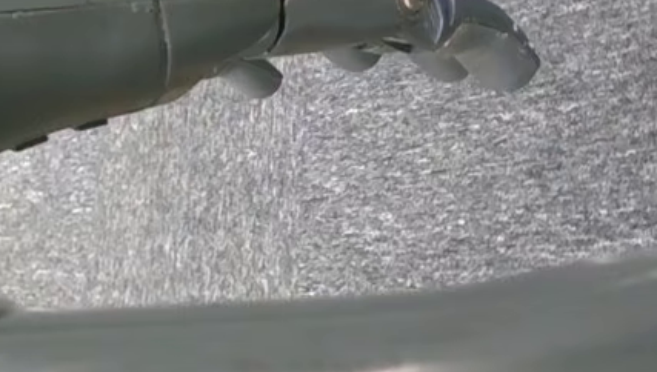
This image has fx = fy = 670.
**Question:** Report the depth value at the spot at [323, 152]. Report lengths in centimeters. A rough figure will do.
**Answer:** The depth is 51 centimeters.

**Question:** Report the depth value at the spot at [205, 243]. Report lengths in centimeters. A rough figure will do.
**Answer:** The depth is 57 centimeters.

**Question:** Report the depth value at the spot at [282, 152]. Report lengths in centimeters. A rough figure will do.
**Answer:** The depth is 53 centimeters.

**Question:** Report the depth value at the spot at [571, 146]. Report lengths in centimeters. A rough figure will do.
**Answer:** The depth is 43 centimeters.

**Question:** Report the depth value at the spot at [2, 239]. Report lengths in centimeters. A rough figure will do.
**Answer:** The depth is 70 centimeters.

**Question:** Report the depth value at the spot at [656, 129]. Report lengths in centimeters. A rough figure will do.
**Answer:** The depth is 41 centimeters.

